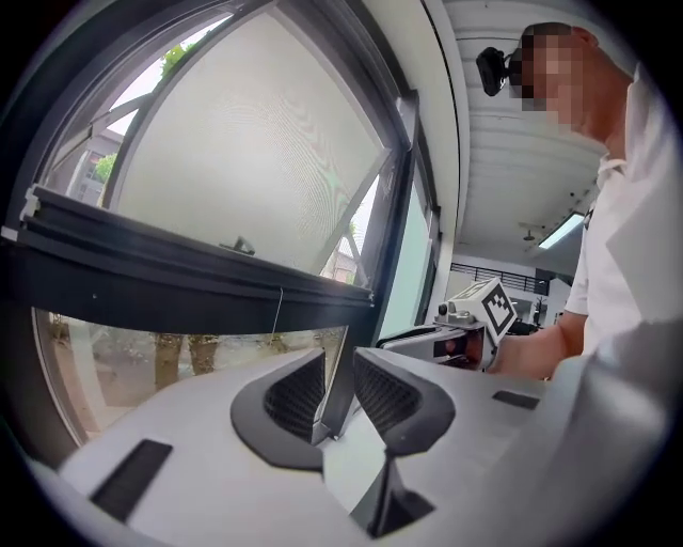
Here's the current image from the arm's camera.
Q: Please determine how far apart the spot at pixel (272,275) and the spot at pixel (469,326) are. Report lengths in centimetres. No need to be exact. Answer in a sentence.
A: The distance is about 29 cm.
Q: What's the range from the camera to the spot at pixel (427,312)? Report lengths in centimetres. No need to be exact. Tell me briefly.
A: Looks like 269 cm.
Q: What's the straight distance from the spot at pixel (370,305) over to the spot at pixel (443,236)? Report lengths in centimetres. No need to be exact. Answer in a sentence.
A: That's roughly 306 cm.
